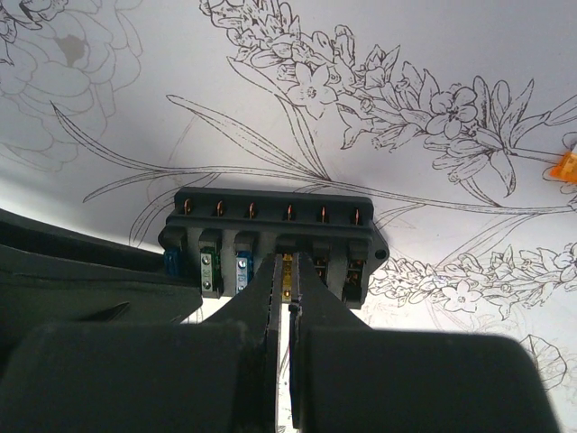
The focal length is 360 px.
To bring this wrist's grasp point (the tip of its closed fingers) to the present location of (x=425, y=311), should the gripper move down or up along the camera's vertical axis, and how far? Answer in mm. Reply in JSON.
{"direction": "down", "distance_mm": 33}

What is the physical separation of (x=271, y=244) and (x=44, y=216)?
127 millimetres

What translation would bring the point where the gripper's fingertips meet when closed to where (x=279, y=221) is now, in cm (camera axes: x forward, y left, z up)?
(0.7, -0.1, 1.7)

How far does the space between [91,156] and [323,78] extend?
0.117 metres

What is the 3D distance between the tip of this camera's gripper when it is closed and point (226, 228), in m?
0.026

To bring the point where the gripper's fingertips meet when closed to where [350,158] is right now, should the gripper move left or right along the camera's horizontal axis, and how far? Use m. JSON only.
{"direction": "right", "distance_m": 0.033}

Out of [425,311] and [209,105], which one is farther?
[425,311]

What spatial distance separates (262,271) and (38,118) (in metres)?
0.138

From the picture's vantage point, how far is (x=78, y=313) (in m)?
0.117

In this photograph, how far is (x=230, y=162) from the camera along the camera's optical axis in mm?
168

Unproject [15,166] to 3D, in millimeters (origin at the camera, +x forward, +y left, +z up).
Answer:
(176, 139, 26)

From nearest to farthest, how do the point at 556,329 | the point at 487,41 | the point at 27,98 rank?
the point at 487,41 < the point at 27,98 < the point at 556,329

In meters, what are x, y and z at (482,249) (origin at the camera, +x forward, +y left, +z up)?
(0.176, -0.096, -0.015)

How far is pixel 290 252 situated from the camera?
15.0cm

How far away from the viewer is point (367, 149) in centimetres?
16.1

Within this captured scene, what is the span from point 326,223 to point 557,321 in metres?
0.142

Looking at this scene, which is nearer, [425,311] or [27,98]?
[27,98]

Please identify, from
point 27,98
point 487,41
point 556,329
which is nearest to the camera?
point 487,41

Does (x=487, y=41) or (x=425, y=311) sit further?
(x=425, y=311)

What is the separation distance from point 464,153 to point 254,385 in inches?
5.71

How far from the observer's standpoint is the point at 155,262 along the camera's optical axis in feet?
0.535

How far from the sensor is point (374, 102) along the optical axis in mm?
153

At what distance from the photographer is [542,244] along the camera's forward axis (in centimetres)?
17.3

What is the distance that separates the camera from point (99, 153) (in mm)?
171

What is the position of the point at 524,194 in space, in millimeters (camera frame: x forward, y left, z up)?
(164, -109, 11)

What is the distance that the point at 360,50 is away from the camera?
146mm

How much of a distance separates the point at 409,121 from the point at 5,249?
15.3 cm
